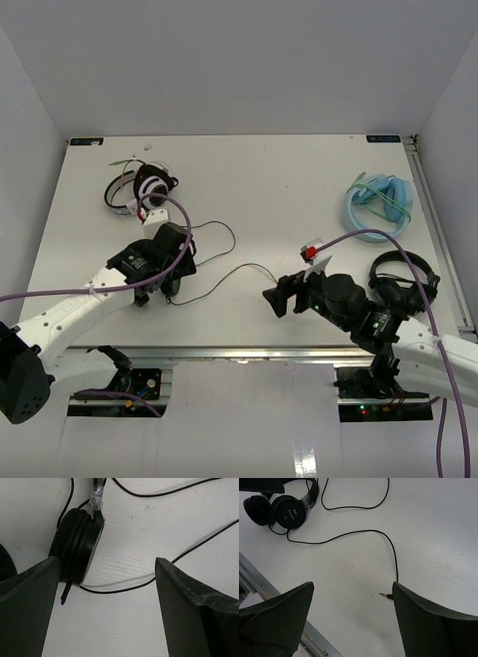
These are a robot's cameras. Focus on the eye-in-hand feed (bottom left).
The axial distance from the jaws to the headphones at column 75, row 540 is 0.030 m.
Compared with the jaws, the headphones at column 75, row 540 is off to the left.
